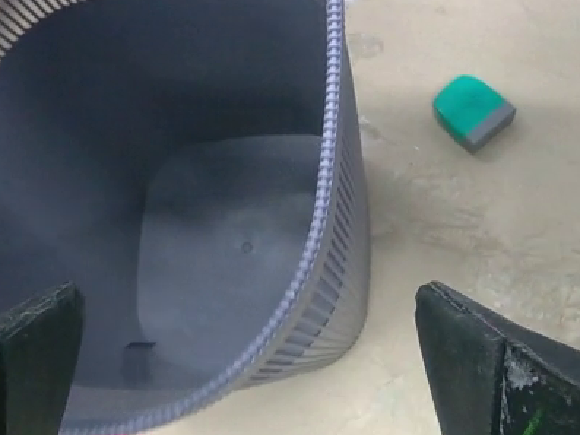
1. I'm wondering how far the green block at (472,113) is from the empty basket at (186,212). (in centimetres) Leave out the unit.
23.8
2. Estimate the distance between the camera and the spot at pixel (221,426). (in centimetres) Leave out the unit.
44.8
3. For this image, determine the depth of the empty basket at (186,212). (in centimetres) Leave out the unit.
47.2
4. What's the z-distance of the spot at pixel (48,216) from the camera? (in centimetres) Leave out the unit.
37.5
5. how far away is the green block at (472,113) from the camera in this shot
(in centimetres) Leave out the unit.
44.6
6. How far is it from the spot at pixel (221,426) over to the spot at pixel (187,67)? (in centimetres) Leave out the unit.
27.5
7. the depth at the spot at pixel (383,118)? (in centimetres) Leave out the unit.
48.5
